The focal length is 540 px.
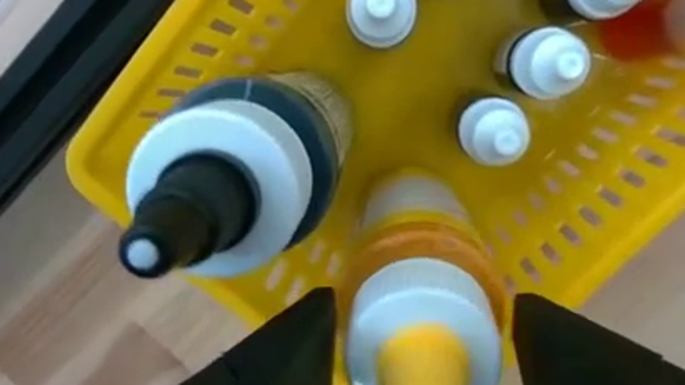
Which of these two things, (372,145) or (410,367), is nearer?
(410,367)

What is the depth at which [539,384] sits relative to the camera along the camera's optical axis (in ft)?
0.292

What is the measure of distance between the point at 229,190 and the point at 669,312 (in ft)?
0.571

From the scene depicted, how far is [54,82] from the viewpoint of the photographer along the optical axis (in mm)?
167

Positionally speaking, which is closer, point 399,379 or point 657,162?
point 399,379

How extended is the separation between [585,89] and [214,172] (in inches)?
5.10

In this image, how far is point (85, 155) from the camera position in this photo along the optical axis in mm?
130

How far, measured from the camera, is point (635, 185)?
128 mm

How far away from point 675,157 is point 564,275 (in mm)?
38

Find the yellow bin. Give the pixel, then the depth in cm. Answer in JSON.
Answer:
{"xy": [612, 250], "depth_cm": 12.2}

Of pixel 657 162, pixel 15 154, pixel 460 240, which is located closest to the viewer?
pixel 460 240

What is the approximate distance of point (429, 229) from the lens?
0.107 metres

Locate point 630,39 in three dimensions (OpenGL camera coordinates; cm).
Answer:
(7.7, 4.1, -14.0)

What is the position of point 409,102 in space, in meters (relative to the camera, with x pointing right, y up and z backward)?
(0.021, 0.028, -0.172)

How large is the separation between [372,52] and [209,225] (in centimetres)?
11.2

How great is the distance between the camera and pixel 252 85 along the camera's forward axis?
9.3 centimetres

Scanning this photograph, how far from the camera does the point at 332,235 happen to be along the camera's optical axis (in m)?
0.175

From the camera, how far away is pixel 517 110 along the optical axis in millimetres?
137
